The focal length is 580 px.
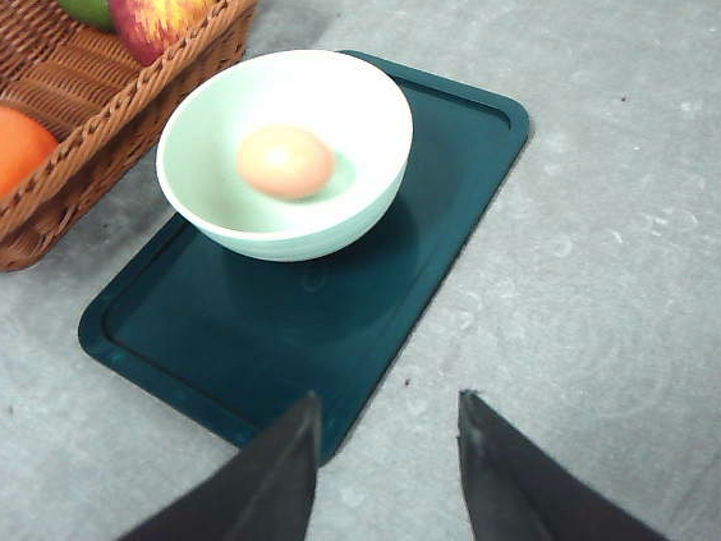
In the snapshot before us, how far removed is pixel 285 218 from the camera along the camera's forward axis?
34.0cm

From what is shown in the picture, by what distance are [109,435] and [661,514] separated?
25.7 cm

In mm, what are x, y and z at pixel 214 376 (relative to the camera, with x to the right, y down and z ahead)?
(-74, 54, 297)

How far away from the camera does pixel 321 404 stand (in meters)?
0.282

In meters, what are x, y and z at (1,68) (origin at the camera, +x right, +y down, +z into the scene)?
(-0.256, -0.144, 0.427)

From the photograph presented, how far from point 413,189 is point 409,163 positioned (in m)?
0.022

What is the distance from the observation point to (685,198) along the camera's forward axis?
1.065 ft

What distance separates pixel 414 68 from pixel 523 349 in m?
0.216

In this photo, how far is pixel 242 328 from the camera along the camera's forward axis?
0.310 metres

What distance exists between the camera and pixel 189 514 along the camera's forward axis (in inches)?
3.10

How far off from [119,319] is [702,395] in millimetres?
298

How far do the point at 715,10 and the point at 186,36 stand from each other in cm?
36.6

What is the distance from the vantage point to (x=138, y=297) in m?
0.328

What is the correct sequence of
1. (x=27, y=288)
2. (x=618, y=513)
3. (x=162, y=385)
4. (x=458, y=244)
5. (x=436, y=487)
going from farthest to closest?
(x=27, y=288) > (x=458, y=244) > (x=162, y=385) > (x=436, y=487) > (x=618, y=513)

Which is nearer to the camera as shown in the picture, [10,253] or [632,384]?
[632,384]

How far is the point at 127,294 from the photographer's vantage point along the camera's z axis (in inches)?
12.94

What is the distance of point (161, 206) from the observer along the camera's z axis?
36.8 centimetres

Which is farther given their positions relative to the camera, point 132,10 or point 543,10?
point 543,10

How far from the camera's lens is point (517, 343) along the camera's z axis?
0.956 ft

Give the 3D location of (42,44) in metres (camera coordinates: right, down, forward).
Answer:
(-0.236, -0.169, 0.444)

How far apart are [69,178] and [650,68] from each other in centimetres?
36.5

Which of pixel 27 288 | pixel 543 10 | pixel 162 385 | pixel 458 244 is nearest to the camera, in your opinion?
pixel 162 385
